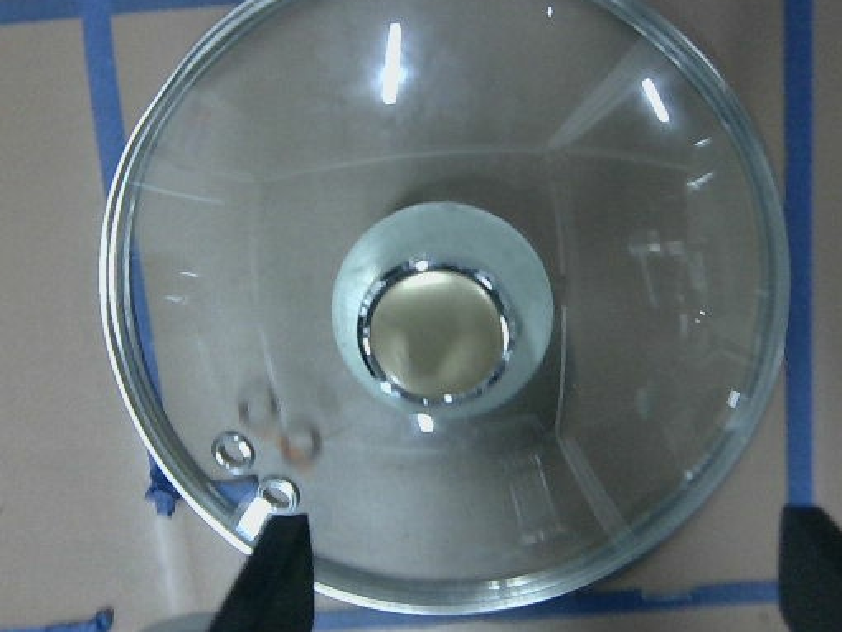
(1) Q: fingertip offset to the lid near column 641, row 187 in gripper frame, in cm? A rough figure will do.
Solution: 5 cm right, 7 cm up and 12 cm forward
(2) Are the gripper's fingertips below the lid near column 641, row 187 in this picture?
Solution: yes
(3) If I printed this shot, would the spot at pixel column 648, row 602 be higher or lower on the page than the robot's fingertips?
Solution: lower
